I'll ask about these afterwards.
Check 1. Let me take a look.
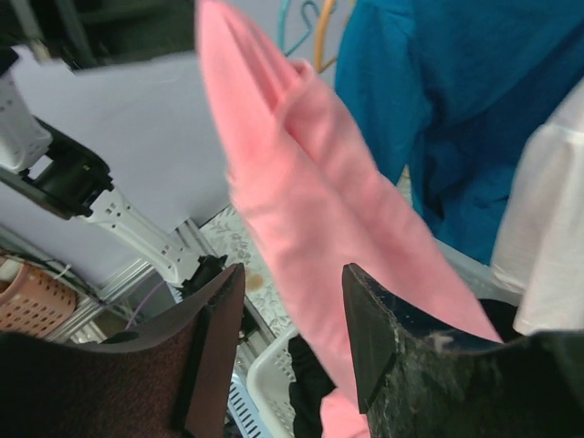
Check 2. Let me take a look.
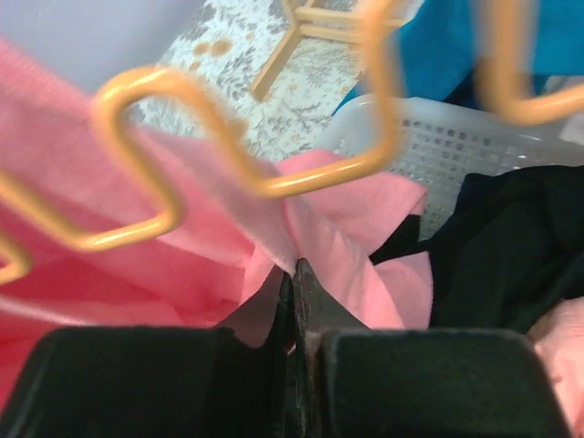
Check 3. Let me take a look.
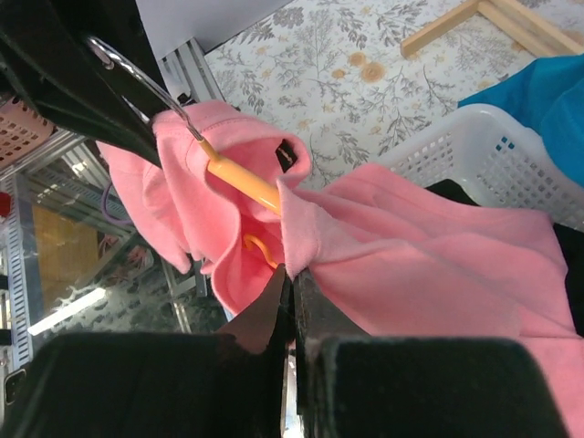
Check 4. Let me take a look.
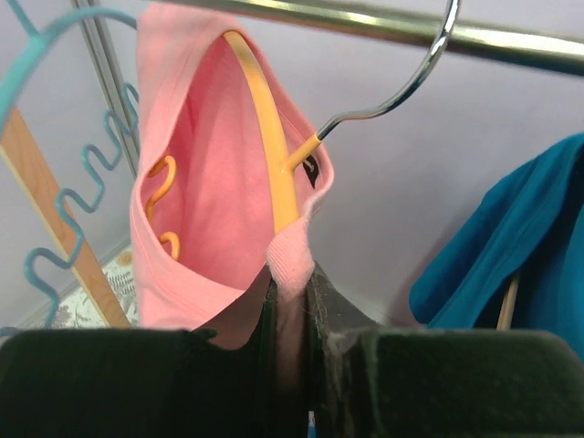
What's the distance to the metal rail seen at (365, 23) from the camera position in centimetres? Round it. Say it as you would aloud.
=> ten centimetres
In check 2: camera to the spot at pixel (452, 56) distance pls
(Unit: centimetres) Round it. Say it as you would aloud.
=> twenty-eight centimetres
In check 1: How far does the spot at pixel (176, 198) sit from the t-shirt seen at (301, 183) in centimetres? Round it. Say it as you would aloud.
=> seventy-six centimetres
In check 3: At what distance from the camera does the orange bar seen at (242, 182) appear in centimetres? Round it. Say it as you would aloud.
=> eighteen centimetres
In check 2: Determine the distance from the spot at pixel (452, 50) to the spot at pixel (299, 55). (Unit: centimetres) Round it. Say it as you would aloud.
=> thirty-one centimetres
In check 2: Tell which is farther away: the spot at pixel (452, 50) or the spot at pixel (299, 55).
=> the spot at pixel (299, 55)
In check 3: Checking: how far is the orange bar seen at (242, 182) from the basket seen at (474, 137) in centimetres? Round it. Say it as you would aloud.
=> thirty-three centimetres
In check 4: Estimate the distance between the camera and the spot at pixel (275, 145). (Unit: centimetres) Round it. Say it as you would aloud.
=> fourteen centimetres
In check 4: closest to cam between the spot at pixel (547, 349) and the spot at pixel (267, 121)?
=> the spot at pixel (547, 349)
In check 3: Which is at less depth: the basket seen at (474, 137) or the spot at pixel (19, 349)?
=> the basket seen at (474, 137)
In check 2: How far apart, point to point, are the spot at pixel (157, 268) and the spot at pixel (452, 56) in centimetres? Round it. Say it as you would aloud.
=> twenty-seven centimetres
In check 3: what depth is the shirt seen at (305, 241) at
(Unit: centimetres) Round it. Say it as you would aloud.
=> fourteen centimetres
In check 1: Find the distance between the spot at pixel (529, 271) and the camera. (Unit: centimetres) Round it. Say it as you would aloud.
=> thirty-three centimetres
